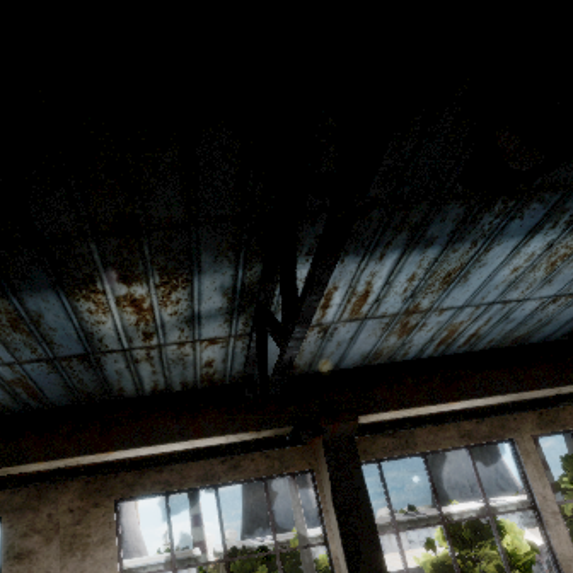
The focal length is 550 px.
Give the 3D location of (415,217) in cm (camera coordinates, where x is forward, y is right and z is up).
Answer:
(682, 150, 80)

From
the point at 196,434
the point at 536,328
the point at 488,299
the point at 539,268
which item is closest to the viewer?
the point at 196,434

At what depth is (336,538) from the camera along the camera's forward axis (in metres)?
7.13

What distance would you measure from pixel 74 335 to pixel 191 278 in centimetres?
212

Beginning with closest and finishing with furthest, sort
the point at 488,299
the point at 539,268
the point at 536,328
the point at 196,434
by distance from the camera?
1. the point at 196,434
2. the point at 539,268
3. the point at 488,299
4. the point at 536,328

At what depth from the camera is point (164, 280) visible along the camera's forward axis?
685 cm

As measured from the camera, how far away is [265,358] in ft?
27.2

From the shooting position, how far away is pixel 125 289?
22.4 feet

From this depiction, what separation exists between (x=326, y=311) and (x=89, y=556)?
19.4 feet

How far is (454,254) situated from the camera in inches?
310

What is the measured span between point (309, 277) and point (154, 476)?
6611 millimetres

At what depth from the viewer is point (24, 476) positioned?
9236 millimetres

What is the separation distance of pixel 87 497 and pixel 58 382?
2.21m

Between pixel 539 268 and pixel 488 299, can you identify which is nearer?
pixel 539 268

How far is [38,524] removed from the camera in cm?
898

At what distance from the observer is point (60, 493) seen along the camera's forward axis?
9284mm

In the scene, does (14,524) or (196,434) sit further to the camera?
(14,524)

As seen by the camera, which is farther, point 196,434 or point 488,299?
point 488,299

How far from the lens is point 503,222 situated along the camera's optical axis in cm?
738

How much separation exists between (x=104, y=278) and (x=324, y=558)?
2283 cm

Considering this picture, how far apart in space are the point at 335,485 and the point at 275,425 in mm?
1110

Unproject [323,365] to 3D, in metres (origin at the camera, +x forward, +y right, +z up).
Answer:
(10.87, 0.67, -1.61)

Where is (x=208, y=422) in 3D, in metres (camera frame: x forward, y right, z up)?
(7.29, -1.09, -1.88)
